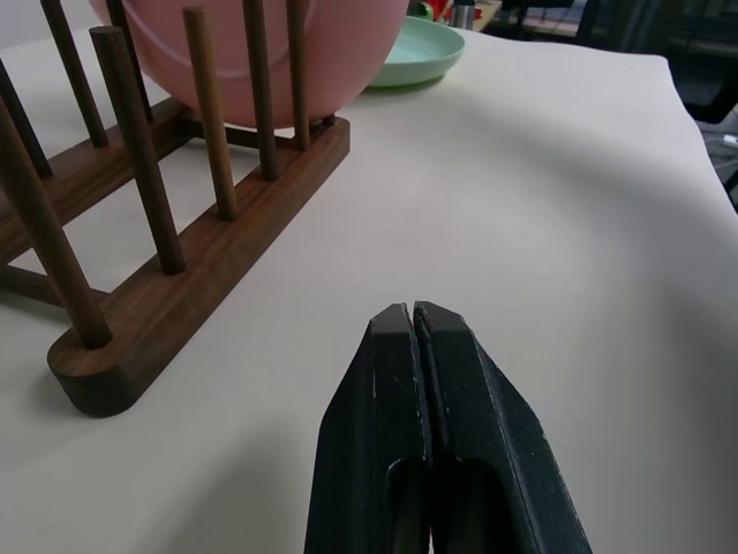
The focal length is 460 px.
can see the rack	True.
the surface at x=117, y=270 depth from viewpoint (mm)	191
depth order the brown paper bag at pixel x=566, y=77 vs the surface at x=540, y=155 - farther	Not visible.
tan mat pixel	Not in the image.
